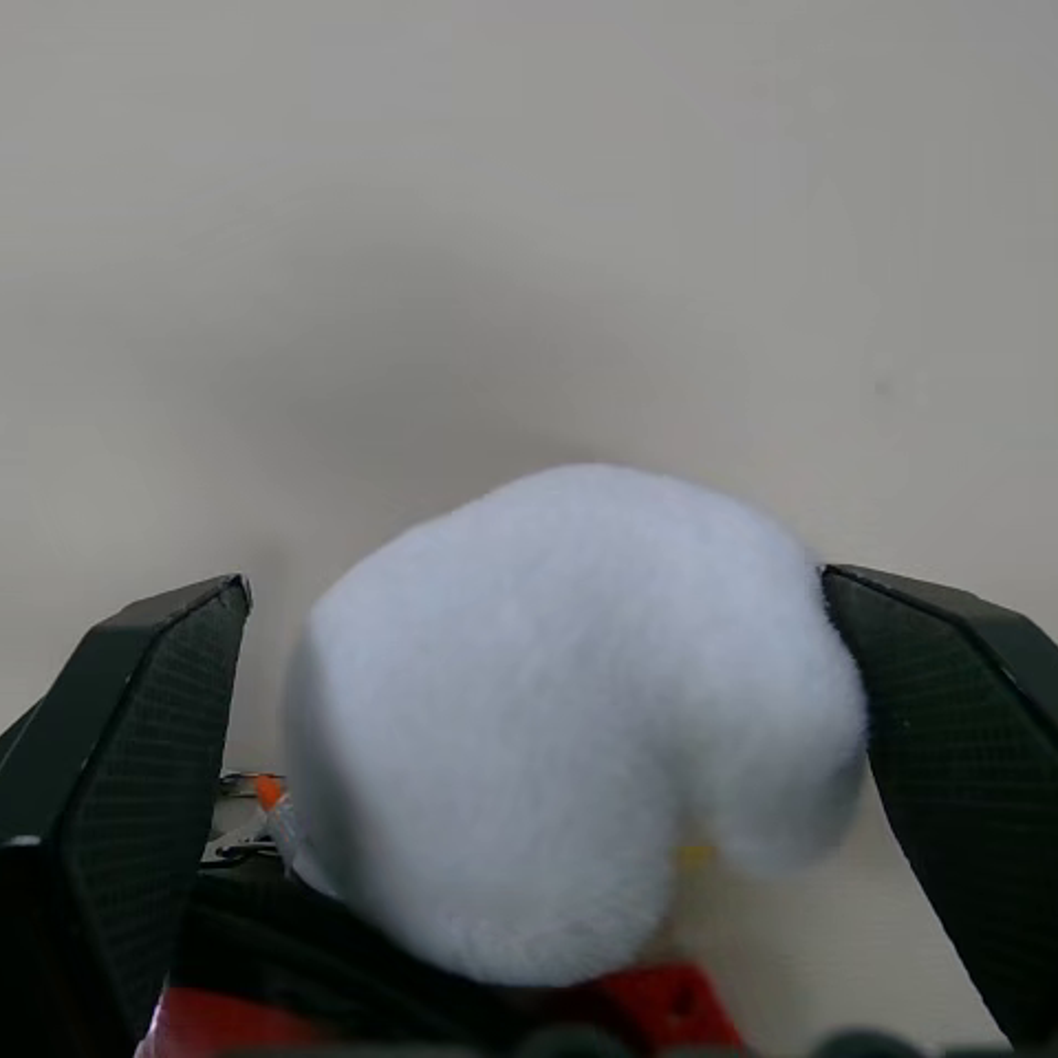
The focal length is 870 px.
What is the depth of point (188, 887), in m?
0.079
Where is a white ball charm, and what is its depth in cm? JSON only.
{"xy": [574, 708], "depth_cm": 8.7}
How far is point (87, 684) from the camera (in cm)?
7.0
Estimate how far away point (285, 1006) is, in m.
0.093
